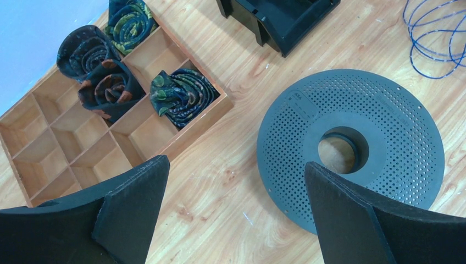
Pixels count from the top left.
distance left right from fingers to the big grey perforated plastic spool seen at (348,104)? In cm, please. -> right 13.1
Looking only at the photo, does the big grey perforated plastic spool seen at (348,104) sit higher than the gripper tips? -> yes
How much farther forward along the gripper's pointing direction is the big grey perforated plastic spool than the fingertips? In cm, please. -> 12.9
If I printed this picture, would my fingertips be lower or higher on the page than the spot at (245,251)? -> higher
